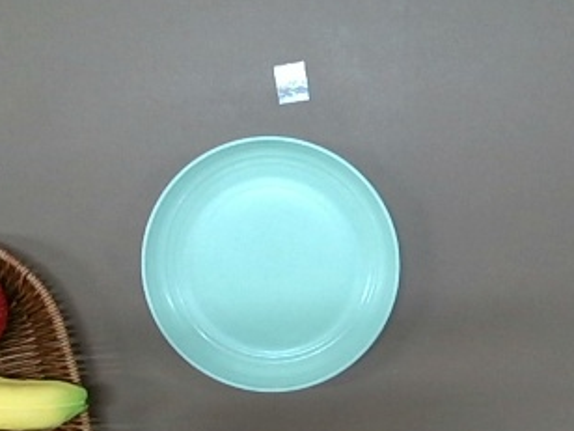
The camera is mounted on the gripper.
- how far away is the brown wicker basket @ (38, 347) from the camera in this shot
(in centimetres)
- Somewhere near 58.7cm.
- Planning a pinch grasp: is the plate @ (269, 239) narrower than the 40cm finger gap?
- Yep.
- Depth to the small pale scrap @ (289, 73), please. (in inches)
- About 22.1in from the camera.
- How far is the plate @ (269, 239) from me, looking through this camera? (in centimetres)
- Its depth is about 57.2cm.
